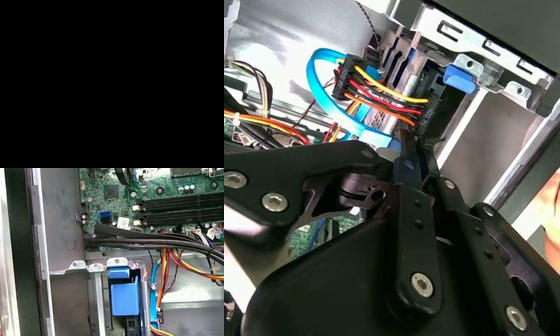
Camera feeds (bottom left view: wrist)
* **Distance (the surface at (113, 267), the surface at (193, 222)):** 16 centimetres
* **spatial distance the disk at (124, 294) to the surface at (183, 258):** 17 centimetres
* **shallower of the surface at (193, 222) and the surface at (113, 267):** The surface at (113, 267)
